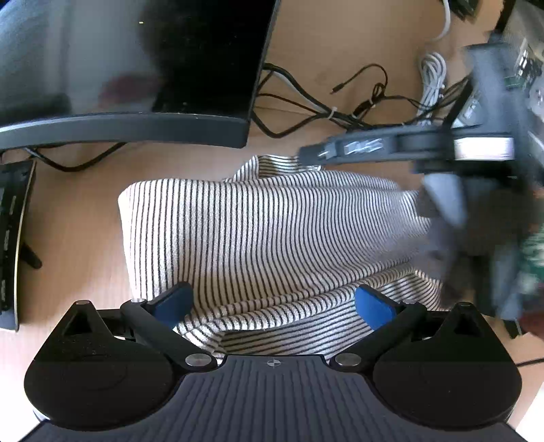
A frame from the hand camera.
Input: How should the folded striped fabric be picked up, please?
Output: Grip a fold gently and lift slowly.
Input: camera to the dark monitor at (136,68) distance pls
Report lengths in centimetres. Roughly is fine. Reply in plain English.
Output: Roughly 10cm from the viewpoint.
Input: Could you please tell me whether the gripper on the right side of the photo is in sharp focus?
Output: No, the gripper on the right looks blurry.
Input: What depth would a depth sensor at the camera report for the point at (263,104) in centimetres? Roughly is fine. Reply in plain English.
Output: That's 35cm.
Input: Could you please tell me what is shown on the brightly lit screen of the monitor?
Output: The visible part of the monitor's screen is actually dark, with nothing displayed on it.
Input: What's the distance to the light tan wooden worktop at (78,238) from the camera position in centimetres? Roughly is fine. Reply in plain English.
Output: 17cm from the camera.
